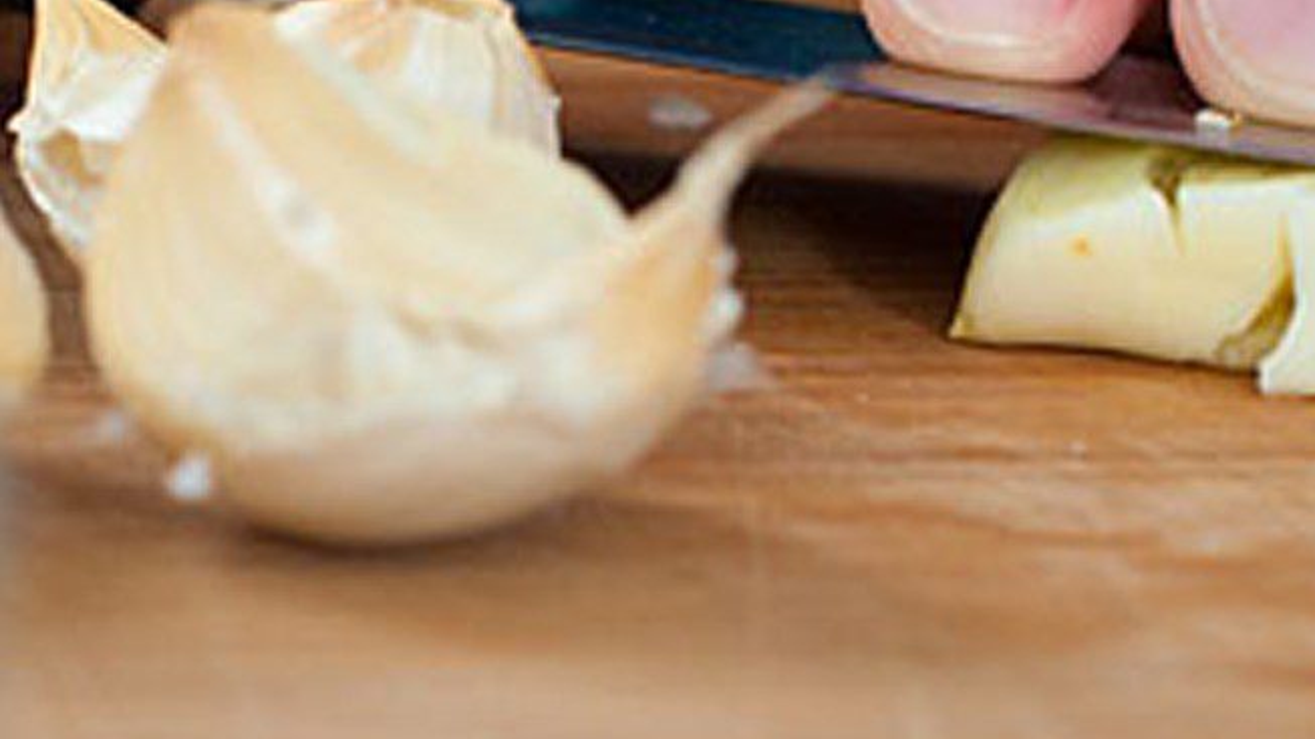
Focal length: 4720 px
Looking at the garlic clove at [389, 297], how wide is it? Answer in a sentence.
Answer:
The real width of the garlic clove at [389, 297] is roughly 0.8 inches.
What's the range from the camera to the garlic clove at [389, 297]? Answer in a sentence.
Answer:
The garlic clove at [389, 297] lies at roughly 8.7 inches from the camera.
